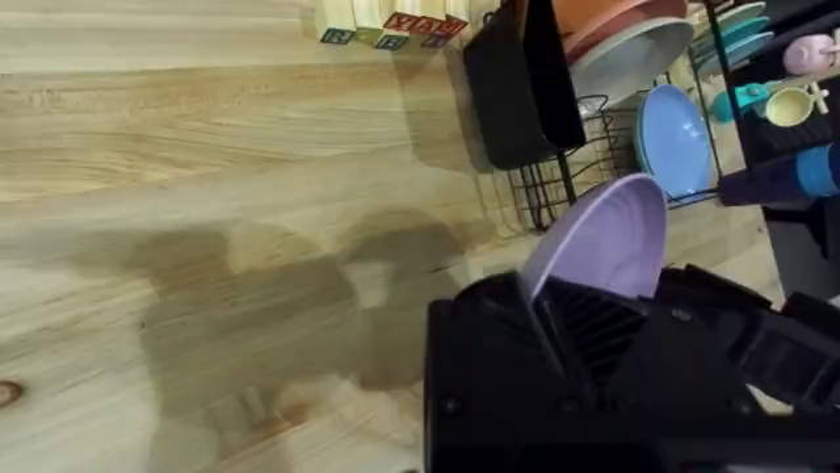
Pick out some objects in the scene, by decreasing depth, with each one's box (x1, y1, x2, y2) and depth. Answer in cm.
white plate: [697, 32, 774, 79], 75.3 cm
blue bowl: [635, 84, 711, 198], 72.5 cm
white plate: [571, 17, 694, 108], 59.3 cm
wooden letter block: [421, 34, 452, 49], 53.0 cm
wooden letter block: [374, 34, 408, 51], 50.2 cm
wooden letter block: [434, 16, 467, 37], 50.2 cm
wooden letter block: [353, 28, 382, 46], 48.9 cm
wooden letter block: [411, 17, 444, 35], 48.8 cm
wooden letter block: [383, 12, 420, 32], 47.1 cm
blue cup: [797, 143, 840, 197], 46.8 cm
wooden letter block: [320, 28, 354, 45], 46.8 cm
black plastic utensil holder: [463, 0, 585, 169], 44.3 cm
black dish rack: [465, 0, 723, 231], 44.3 cm

